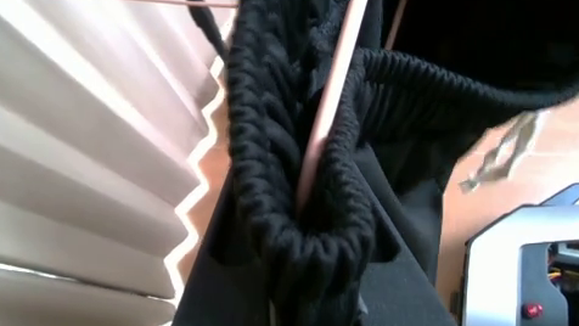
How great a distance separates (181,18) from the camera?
1148 millimetres

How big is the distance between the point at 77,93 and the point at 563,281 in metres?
1.12

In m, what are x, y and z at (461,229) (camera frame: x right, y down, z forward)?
(0.515, 0.200, 1.226)

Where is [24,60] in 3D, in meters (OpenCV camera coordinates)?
(-0.480, -0.187, 0.676)

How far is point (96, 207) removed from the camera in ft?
2.97

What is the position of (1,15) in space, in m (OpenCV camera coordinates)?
(-0.484, -0.249, 0.622)

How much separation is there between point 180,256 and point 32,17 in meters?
0.87

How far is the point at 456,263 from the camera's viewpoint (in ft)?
3.88

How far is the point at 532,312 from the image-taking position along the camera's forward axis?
864 millimetres

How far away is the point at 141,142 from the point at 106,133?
137 millimetres

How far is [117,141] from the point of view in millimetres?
946

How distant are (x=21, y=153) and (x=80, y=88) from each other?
190mm

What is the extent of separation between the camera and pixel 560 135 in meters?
1.27

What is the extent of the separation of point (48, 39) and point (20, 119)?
0.16m

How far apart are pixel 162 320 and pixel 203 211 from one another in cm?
38.7

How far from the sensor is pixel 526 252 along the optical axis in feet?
2.98

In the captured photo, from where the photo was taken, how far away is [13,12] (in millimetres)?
640

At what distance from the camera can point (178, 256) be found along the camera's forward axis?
130.1 cm
